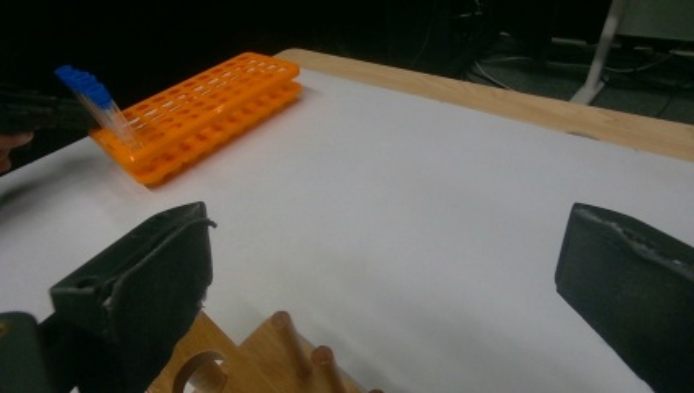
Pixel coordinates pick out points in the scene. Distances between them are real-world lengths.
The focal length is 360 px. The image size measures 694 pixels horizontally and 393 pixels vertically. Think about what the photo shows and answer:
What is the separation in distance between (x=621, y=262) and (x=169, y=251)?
0.289ft

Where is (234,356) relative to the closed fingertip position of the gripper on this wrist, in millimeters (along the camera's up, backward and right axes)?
(-61, -37, -56)

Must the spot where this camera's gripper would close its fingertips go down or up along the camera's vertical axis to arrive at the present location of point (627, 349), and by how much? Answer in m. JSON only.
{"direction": "down", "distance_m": 0.023}

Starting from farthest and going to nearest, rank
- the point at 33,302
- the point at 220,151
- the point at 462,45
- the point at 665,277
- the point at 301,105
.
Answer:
the point at 462,45
the point at 301,105
the point at 220,151
the point at 33,302
the point at 665,277

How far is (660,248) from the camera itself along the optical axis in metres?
0.063

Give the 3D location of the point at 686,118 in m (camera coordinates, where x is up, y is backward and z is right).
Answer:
(0.285, -1.308, 1.257)

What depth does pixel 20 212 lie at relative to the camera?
0.396 m

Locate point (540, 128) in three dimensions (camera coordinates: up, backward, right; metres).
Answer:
(0.070, -0.368, 0.202)

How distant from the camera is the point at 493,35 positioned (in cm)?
192.5

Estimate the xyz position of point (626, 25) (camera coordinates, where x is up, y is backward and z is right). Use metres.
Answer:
(0.640, -1.325, 1.050)

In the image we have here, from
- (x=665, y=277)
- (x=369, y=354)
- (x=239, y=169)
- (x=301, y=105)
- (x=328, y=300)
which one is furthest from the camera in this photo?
(x=301, y=105)

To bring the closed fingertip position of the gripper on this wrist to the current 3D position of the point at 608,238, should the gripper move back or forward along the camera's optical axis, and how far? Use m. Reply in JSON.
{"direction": "back", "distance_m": 0.041}

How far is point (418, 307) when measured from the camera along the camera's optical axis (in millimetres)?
244

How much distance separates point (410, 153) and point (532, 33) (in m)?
1.586

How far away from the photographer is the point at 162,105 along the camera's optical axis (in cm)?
43.9

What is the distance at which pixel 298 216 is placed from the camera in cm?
32.7

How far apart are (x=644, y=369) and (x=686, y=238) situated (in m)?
0.262

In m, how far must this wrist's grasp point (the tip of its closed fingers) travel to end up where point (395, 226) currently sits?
0.192

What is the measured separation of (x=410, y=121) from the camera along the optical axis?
1.358 ft

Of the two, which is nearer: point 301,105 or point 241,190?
point 241,190

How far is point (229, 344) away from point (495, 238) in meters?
0.209

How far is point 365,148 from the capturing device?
1.278 feet

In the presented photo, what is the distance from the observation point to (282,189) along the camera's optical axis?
0.359 m

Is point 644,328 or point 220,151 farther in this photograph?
point 220,151

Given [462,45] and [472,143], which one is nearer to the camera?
[472,143]

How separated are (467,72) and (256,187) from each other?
5.724 ft

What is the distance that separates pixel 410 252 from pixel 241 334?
0.137 m
